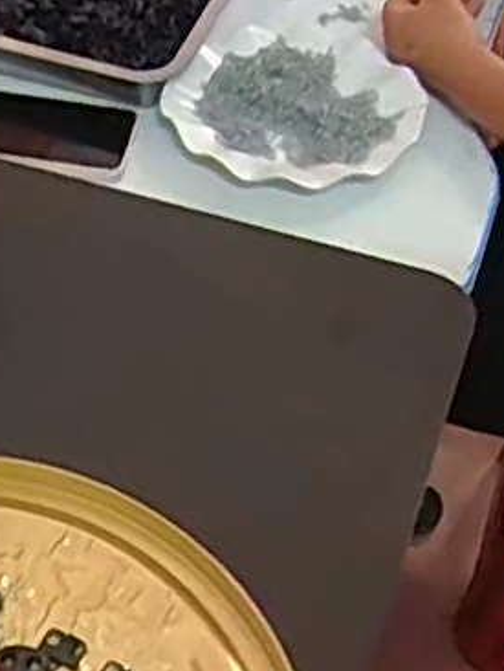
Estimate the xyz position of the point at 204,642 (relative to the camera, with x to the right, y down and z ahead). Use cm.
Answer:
(-1.9, 12.3, 44.5)

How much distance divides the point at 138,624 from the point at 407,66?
55.0cm

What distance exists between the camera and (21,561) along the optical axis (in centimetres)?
46.0

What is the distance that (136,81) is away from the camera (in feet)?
2.723

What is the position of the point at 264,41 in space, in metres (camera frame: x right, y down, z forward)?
(0.010, -0.231, 0.889)

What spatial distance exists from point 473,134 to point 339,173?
0.128 meters

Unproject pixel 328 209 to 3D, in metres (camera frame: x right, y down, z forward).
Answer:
(0.052, -0.085, 0.768)

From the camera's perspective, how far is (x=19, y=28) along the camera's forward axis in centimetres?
89.5

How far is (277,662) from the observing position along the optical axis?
0.434m

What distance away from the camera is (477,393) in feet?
3.051

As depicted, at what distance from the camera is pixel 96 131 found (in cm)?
86.0

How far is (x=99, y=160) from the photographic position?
819mm

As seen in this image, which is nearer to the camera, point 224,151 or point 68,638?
point 68,638

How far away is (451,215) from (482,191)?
4.3 centimetres

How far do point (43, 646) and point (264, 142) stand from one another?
48.2 centimetres

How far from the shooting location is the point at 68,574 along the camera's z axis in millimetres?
458

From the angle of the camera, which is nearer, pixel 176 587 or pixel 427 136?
pixel 176 587

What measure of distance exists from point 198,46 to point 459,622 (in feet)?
2.362

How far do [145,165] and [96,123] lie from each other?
7.9 centimetres

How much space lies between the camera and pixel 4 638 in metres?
0.437
